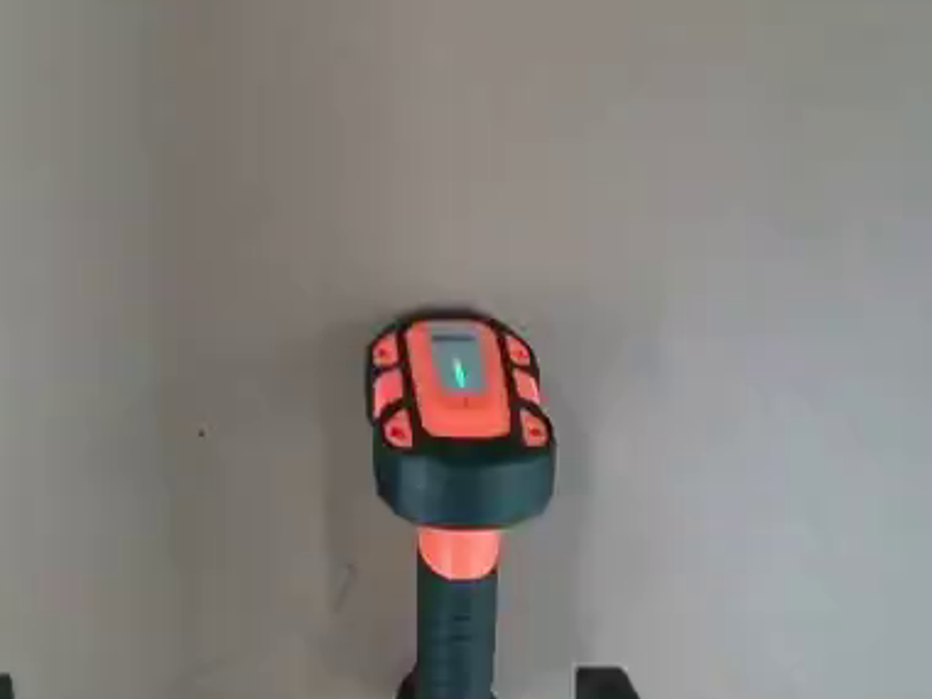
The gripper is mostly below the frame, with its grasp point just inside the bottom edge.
fingertip distance (the black-and-orange handheld barcode scanner): 7.8 inches.
